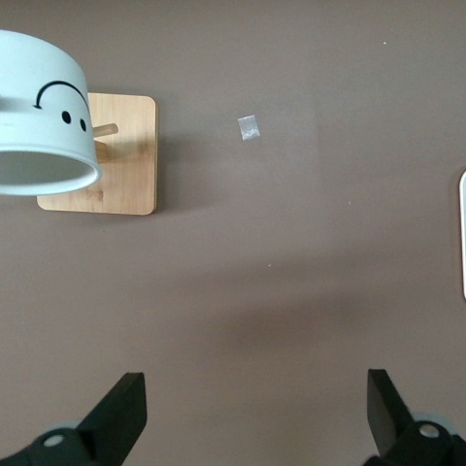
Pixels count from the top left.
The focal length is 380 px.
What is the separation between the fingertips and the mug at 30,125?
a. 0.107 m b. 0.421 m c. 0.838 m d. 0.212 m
d
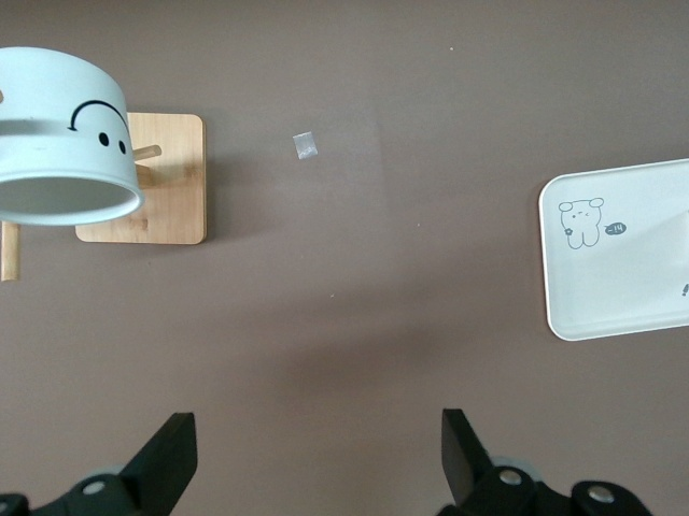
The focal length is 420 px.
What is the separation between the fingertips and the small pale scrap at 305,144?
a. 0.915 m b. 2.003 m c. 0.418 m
c
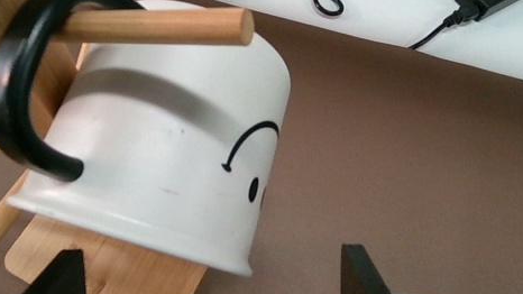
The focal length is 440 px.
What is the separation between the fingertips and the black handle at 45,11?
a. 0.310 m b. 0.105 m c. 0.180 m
b
